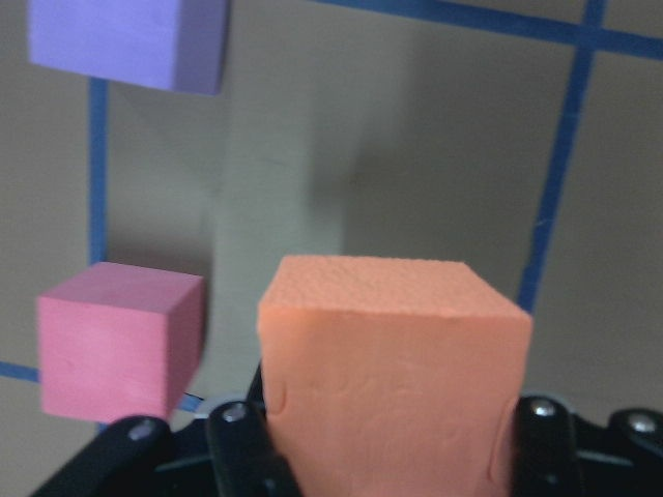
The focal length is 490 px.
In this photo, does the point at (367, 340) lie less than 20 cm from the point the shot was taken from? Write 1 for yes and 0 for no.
1

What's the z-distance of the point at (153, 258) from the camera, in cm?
Somewhere near 27.4 cm.

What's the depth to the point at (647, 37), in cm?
Close to 23.2 cm.

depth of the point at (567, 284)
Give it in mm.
It's about 265 mm away.

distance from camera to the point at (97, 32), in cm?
Looks like 18.6 cm.

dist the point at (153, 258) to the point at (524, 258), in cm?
Around 20.6 cm, point to point.

